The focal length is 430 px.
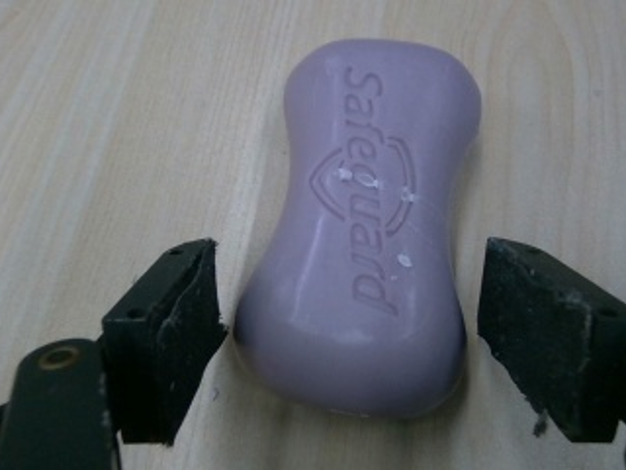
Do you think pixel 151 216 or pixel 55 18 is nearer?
pixel 151 216

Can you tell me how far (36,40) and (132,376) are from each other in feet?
0.482

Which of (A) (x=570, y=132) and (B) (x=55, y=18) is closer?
(A) (x=570, y=132)

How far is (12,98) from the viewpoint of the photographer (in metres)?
0.146

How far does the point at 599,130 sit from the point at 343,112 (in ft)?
0.278

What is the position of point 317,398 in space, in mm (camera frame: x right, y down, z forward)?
(1, 35, 91)

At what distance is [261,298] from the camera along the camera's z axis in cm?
9.5

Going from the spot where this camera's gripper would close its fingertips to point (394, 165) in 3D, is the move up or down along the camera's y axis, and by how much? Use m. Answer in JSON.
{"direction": "up", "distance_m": 0.024}

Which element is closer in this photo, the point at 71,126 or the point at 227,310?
the point at 227,310

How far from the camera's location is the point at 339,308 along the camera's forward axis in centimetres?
9.0

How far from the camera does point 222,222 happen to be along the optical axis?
0.127 meters

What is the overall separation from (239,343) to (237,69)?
0.323 feet

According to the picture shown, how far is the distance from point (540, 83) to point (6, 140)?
0.176m

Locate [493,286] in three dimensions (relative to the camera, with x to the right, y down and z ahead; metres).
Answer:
(0.037, 0.011, 0.087)

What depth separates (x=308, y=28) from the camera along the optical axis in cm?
14.7

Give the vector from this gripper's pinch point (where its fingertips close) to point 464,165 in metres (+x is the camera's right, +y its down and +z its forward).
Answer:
(0.036, -0.029, 0.014)

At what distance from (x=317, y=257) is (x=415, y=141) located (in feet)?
0.119

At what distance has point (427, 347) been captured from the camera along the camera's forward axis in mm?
88

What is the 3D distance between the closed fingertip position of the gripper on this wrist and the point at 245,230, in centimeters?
3.4

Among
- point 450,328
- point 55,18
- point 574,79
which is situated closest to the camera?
point 450,328

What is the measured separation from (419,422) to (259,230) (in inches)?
2.65

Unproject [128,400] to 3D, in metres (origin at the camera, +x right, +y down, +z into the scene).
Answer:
(-0.029, 0.026, 0.067)

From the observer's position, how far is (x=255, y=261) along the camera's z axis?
122 mm

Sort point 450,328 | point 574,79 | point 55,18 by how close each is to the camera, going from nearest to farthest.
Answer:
point 450,328
point 574,79
point 55,18

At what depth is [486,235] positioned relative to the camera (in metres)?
0.121

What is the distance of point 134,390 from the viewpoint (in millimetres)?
66

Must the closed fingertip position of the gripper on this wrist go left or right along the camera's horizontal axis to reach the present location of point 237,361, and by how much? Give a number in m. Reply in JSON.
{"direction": "left", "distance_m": 0.030}
